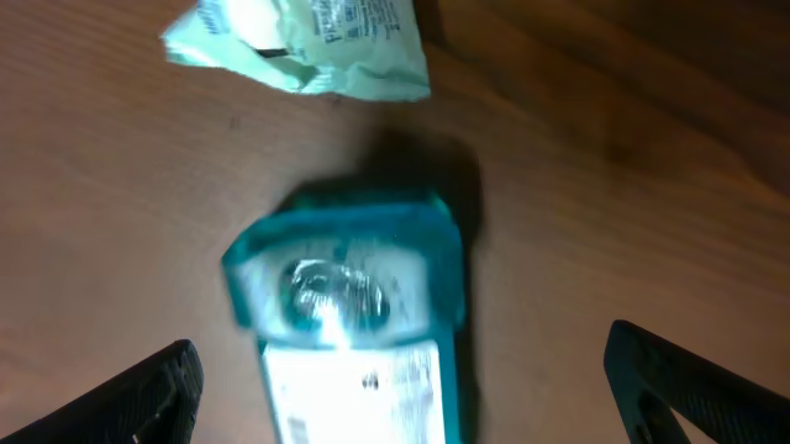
With respect to the gripper tips, the lateral displacement of the teal bottle is 0.013 m to the left.
Ignoring sideways offset, the teal bottle is ahead of the fingertips along the gripper's axis by 0.022 m.
The gripper, to aim squarely at the teal bottle, must move in the image up.
